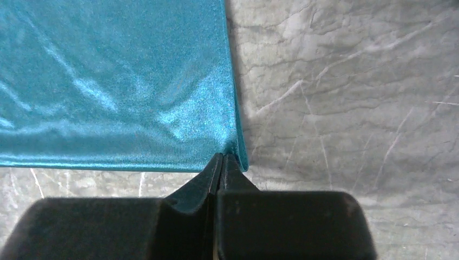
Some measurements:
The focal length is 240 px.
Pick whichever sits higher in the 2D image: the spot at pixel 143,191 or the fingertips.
the fingertips
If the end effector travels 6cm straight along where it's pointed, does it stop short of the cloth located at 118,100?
nope
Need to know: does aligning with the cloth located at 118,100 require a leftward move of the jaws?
yep
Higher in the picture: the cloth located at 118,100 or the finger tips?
the cloth located at 118,100
